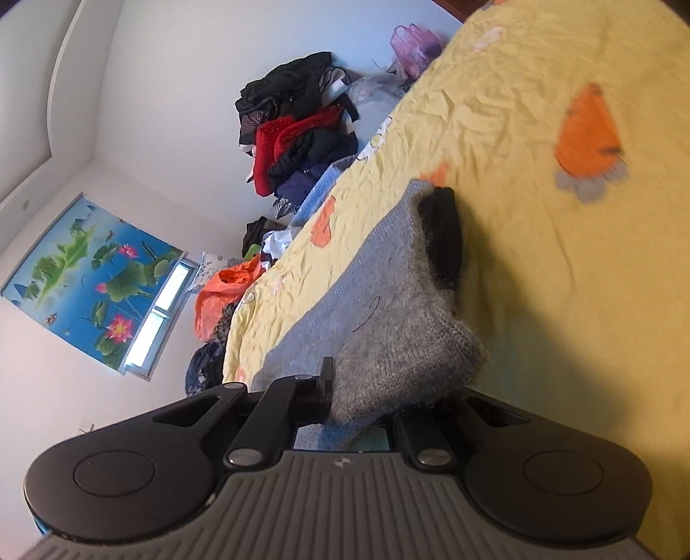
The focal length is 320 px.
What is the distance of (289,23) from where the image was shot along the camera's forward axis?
1629mm

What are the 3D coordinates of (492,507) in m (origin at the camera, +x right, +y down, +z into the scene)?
(0.026, 0.038, 0.041)

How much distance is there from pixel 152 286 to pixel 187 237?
646 mm

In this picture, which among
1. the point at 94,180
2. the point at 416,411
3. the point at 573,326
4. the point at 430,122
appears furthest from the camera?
the point at 94,180

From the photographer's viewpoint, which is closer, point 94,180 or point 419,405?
point 419,405

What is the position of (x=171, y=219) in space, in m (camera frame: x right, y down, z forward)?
(-1.631, -0.660, 2.750)

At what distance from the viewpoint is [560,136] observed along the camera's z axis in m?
0.154

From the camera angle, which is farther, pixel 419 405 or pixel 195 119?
pixel 195 119

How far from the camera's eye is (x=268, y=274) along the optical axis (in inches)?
34.73

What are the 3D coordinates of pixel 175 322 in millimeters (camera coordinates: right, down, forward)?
(-1313, 280, 2310)

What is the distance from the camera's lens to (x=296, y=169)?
1662 millimetres

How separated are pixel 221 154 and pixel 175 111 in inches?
23.06

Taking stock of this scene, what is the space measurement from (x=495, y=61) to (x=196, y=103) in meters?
2.573

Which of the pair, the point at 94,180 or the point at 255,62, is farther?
the point at 94,180

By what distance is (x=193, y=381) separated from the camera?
3.615 ft

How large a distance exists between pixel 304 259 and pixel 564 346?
52.2 cm

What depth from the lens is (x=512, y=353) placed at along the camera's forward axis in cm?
14.2

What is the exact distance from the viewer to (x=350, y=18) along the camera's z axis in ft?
5.178

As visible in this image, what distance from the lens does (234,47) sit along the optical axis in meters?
1.758

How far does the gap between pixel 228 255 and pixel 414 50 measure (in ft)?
7.724

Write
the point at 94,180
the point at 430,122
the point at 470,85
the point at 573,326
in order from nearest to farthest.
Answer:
the point at 573,326, the point at 470,85, the point at 430,122, the point at 94,180

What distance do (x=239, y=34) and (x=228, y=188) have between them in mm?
1407

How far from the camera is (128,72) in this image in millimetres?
1822
